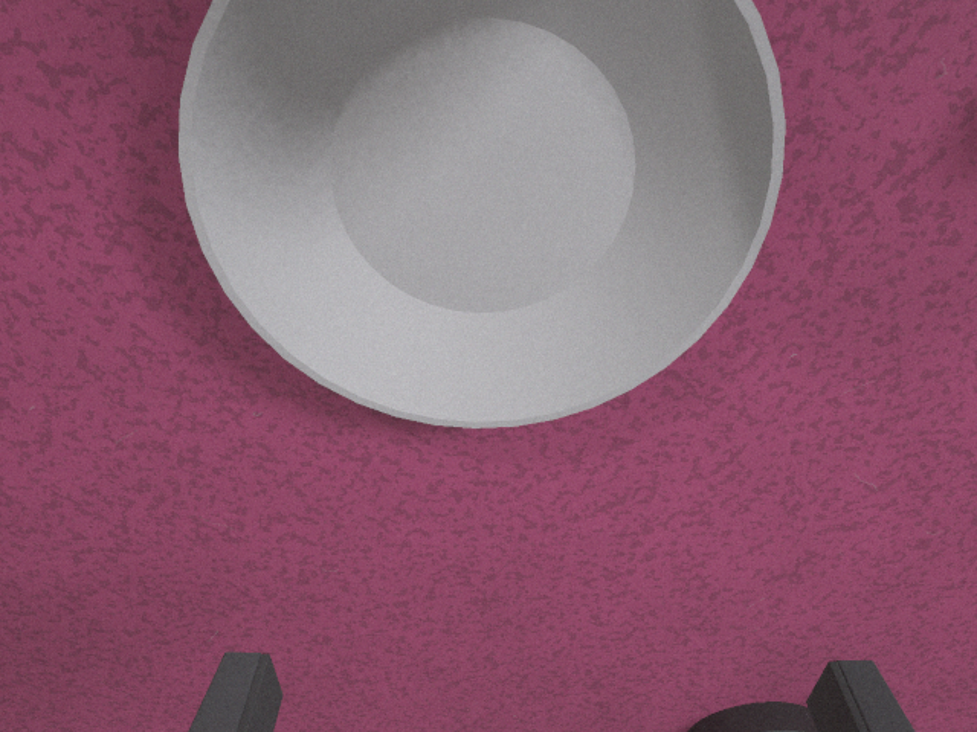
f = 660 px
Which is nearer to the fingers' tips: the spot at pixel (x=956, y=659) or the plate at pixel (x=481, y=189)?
Looking at the spot at pixel (x=956, y=659) and the plate, the one closer to the robot's fingers is the plate.
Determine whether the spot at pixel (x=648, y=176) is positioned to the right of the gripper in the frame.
Yes.
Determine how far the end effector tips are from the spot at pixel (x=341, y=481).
The distance from the fingertips to the spot at pixel (x=341, y=481) is 182 mm.
